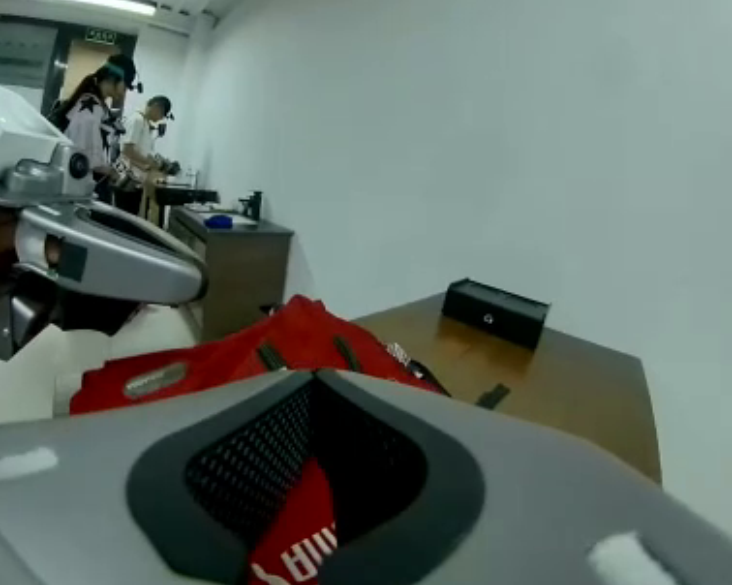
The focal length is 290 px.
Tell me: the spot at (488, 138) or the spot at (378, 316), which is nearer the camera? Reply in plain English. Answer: Of the spot at (488, 138) and the spot at (378, 316), the shallower in depth is the spot at (378, 316).
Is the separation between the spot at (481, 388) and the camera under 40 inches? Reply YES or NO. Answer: YES
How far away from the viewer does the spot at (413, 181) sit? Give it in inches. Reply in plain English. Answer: The estimated depth of the spot at (413, 181) from the camera is 40.1 inches.
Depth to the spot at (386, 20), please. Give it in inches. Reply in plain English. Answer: From the lens, the spot at (386, 20) is about 36.6 inches away.
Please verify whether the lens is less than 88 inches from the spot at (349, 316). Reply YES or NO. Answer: YES
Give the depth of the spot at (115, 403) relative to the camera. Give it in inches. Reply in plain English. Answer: The range from the camera to the spot at (115, 403) is 7.3 inches.
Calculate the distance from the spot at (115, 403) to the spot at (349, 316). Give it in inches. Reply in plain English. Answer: The spot at (115, 403) and the spot at (349, 316) sit about 45.6 inches from each other.
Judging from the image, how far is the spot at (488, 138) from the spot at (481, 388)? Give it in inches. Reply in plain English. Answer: The estimated distance from the spot at (481, 388) to the spot at (488, 138) is 28.8 inches.
